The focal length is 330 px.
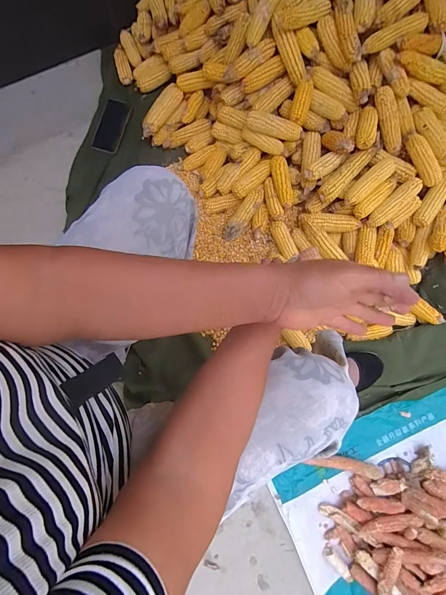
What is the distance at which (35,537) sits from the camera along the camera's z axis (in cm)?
18.7

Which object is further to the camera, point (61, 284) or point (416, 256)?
point (416, 256)

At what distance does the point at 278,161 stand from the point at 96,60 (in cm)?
70.5

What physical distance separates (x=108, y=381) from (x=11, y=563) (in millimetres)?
233

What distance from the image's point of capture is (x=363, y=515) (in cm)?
76.0

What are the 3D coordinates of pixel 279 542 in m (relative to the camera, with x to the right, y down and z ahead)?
(0.135, 0.580, 0.770)

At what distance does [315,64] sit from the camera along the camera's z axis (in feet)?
2.736

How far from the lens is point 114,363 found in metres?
0.413

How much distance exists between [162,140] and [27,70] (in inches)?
20.83

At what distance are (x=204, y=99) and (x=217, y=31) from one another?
0.555ft

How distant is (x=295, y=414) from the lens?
1.137ft

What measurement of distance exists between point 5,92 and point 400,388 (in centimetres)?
143.2

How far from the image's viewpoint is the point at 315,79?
2.762 ft

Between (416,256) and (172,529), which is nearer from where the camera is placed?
(172,529)

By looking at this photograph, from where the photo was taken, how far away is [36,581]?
0.562ft

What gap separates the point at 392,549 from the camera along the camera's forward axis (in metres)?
0.724

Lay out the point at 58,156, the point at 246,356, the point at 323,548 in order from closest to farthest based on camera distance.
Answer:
the point at 246,356, the point at 323,548, the point at 58,156

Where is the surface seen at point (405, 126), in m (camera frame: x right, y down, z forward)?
(0.445, -0.416, 0.793)

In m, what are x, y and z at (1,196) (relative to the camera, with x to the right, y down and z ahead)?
(-0.635, -0.290, 0.934)

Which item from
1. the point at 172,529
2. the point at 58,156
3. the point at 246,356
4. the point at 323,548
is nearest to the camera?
the point at 172,529

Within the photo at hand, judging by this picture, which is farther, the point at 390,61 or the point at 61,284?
the point at 390,61

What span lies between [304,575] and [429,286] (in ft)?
2.616

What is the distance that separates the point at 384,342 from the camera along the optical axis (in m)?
0.844
